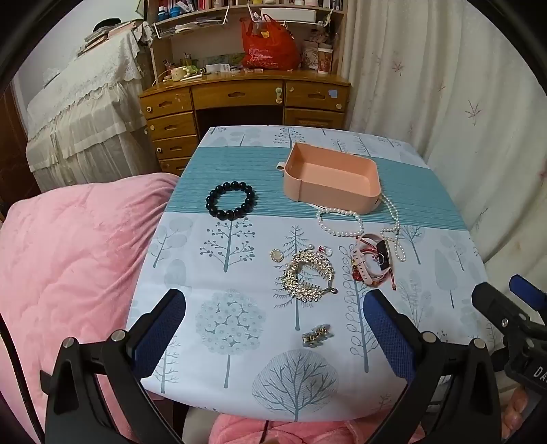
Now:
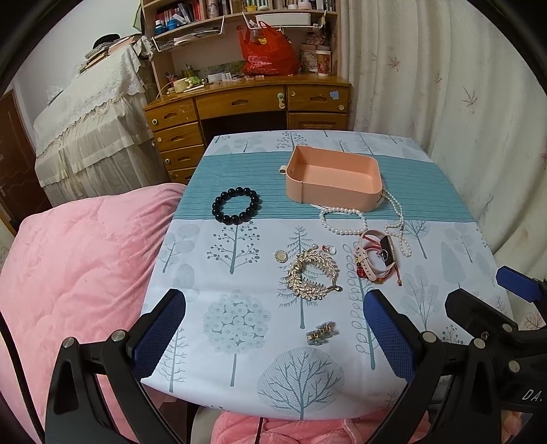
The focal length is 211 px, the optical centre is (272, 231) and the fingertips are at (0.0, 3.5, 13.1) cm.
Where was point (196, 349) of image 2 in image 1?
[188, 349]
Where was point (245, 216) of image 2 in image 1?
[241, 212]
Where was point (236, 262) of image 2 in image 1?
[230, 259]
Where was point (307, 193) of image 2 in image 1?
[305, 192]
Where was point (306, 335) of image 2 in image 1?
[302, 337]
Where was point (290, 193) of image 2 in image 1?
[287, 191]
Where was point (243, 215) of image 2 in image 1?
[239, 211]
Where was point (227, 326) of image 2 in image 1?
[220, 326]
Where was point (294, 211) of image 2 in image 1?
[290, 209]
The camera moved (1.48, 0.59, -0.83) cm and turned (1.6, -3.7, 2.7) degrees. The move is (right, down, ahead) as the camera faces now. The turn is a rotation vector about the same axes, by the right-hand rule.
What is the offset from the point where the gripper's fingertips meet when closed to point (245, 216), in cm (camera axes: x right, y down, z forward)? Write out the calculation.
Same point in image 1: (241, 212)
Lens distortion: small
Without the rotation = (241, 212) rotated by (-1.6, 3.7, -2.7) degrees = (254, 219)
Disparity in x = 254 - 245 = 9 px, too small to triangulate
Depth ≈ 35.6 cm
Right of the camera ≈ -4.4 cm
Down from the camera ≈ -2.6 cm
Offset = (right, down, depth) - fingertips = (-4.4, -2.6, 35.6) - (0.0, 3.5, 13.1) = (-4.4, -6.1, 22.5) cm
If I closed now, would that point be between the fingertips? no
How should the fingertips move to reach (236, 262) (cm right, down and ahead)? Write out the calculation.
Same point in image 1: (230, 259)
Lens distortion: small
Without the rotation = (230, 259) rotated by (-1.6, 3.7, -2.7) degrees = (245, 266)
Disparity in x = 245 - 236 = 9 px, too small to triangulate
Depth ≈ 30.9 cm
Right of the camera = (x - centre x) × depth / focal length = (236 - 272) × 30.9 / 211 = -5.3 cm
Down from the camera = (y - centre y) × depth / focal length = (262 - 231) × 30.9 / 211 = 4.5 cm
Offset = (right, down, depth) - fingertips = (-5.3, 4.5, 30.9) - (0.0, 3.5, 13.1) = (-5.3, 1.0, 17.8) cm
If I closed now, would that point be between the fingertips? no
